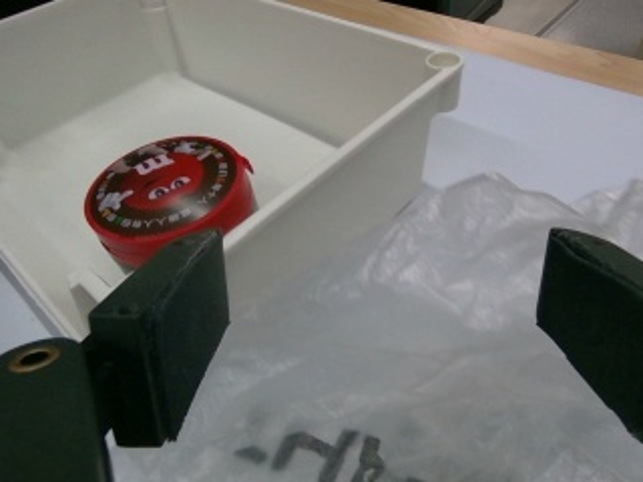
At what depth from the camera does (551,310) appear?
91 mm

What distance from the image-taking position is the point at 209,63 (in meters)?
0.367

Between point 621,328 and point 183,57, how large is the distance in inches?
15.88

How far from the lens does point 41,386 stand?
5.9cm

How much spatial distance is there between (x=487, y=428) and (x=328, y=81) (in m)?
0.219

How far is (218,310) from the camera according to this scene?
3.69 inches

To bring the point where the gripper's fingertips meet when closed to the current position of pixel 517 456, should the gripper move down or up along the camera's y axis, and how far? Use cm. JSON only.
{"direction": "down", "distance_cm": 7.5}

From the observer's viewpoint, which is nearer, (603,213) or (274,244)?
(274,244)

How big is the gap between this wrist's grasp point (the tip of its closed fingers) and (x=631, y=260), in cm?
5.3

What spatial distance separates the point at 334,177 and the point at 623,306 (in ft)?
0.400

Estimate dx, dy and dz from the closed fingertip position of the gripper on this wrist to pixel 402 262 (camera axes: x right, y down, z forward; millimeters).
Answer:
(25, 5, 120)

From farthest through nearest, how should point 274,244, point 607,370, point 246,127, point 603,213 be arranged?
1. point 246,127
2. point 603,213
3. point 274,244
4. point 607,370

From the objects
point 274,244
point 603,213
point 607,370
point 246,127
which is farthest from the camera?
point 246,127

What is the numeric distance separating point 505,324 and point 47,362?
181mm

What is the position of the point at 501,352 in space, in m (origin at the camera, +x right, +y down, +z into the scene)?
(0.079, 0.049, 0.186)

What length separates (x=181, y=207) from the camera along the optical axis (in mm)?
169

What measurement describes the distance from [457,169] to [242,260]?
0.575 feet

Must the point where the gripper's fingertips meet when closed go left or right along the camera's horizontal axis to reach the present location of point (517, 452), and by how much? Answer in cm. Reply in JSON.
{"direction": "right", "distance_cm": 5.5}

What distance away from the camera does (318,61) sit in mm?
279

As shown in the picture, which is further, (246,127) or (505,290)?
(246,127)

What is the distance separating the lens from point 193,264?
0.269ft

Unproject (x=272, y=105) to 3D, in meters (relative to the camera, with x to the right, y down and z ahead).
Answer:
(-0.037, -0.104, 0.339)

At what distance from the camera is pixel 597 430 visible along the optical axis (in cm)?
15.7

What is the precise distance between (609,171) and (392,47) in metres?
0.155

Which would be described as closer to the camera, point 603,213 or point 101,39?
point 603,213

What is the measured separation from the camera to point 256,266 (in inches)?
6.60

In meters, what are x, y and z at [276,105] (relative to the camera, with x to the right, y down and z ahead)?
(-0.034, -0.103, 0.336)
